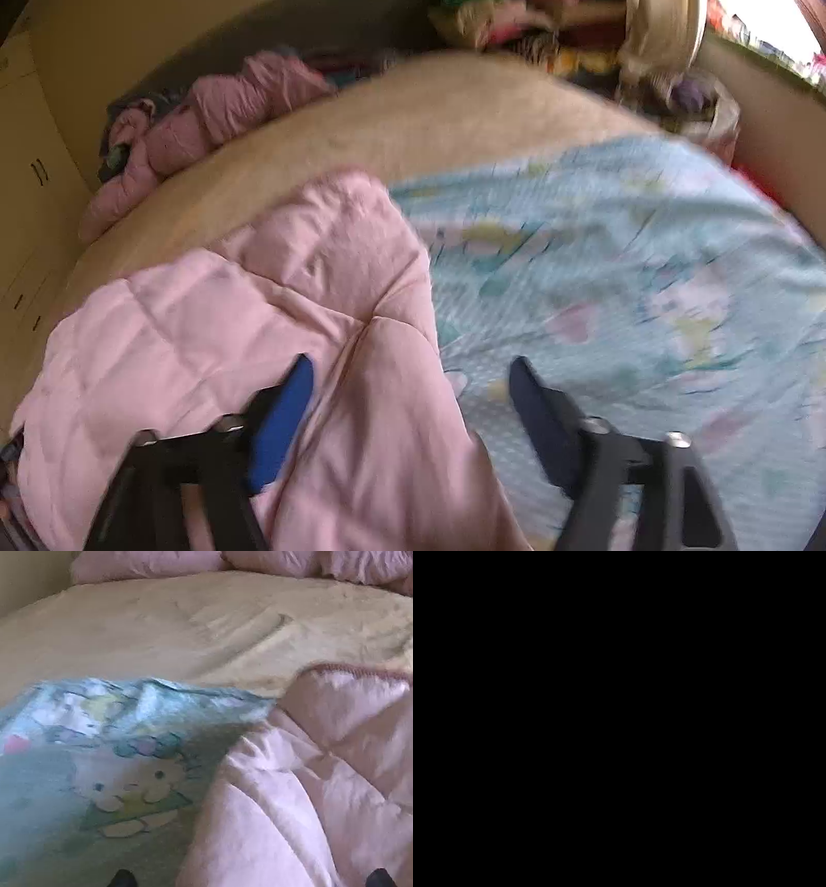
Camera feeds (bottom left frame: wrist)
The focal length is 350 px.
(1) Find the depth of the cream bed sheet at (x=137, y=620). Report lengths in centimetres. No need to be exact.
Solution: 67 centimetres
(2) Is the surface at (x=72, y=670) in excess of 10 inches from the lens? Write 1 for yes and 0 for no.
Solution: 1
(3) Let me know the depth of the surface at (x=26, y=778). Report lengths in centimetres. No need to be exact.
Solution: 26 centimetres
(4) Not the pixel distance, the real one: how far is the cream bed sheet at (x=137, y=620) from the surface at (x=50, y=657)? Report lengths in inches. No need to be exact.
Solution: 8 inches
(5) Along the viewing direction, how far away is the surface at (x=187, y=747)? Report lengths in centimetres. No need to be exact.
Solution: 27 centimetres
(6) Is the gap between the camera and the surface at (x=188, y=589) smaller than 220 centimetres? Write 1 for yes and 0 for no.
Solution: 1
